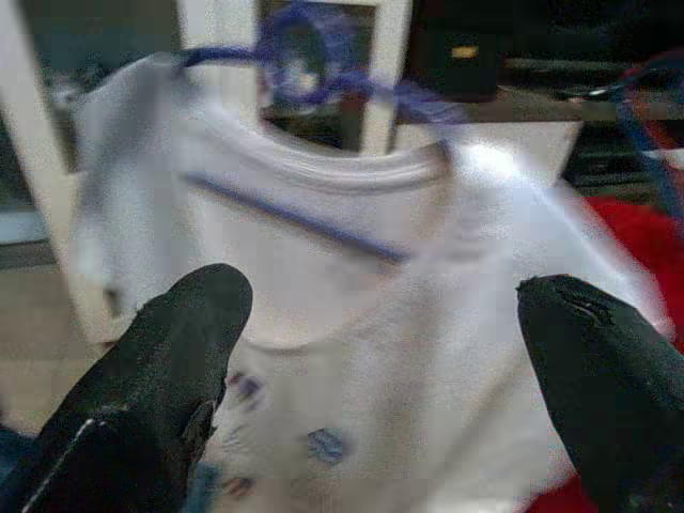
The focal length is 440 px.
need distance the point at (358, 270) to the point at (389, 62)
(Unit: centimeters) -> Around 72.2 cm.
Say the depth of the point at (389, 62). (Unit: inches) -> Around 33.4 in.
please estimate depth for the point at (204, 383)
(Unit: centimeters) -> Around 7.9 cm.
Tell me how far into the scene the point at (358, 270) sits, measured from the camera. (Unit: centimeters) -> Around 24.5 cm.
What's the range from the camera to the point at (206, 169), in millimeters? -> Around 268 mm.
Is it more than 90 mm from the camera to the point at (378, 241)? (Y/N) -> Y.
